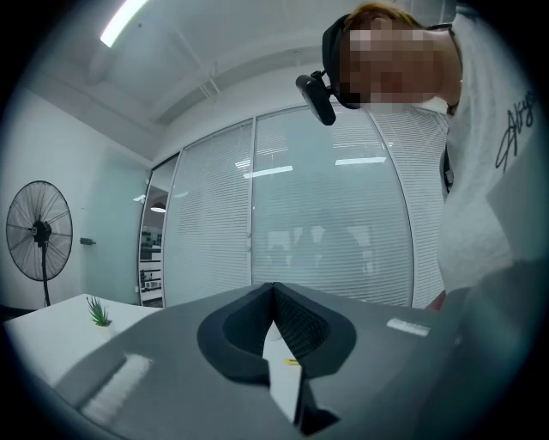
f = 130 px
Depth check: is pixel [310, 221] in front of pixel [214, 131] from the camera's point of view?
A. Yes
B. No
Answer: A
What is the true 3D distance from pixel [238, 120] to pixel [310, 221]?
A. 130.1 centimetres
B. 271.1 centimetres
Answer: A
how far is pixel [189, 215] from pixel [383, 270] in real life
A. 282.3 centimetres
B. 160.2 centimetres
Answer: B
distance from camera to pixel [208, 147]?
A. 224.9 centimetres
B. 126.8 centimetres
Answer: B
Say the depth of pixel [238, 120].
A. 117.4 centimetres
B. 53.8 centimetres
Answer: A
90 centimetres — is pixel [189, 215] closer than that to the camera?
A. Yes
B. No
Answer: B
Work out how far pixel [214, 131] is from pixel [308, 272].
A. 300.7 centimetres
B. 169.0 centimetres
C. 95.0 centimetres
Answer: B
